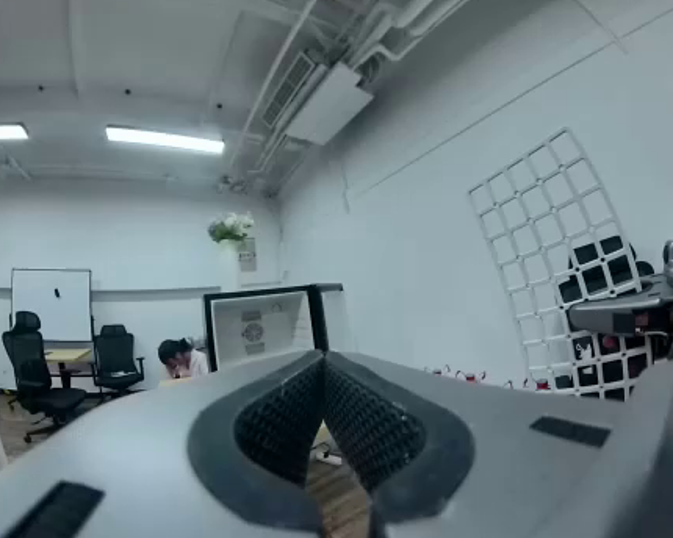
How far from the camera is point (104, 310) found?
2366 mm

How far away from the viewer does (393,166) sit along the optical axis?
6.795ft

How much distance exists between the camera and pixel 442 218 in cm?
175.9

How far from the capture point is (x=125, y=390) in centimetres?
206.2

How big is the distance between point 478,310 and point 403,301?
663 mm

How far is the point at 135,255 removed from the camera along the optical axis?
2.644 meters

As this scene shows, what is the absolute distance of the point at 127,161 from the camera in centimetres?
229.3

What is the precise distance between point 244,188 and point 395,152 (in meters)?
2.574

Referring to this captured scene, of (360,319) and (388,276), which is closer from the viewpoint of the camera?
(388,276)

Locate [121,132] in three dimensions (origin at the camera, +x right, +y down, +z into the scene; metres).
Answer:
(-2.004, -1.220, 1.466)

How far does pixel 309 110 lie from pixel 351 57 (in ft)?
2.082

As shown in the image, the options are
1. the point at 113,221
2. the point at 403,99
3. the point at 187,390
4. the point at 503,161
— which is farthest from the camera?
the point at 113,221

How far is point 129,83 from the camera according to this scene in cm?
143.9

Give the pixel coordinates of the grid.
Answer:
[548,238]

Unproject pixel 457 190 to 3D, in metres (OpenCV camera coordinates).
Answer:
(0.929, -0.578, 1.633)

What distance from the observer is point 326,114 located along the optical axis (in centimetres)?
202.6

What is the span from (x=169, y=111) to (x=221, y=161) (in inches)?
43.27

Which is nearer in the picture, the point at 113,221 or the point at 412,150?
the point at 412,150
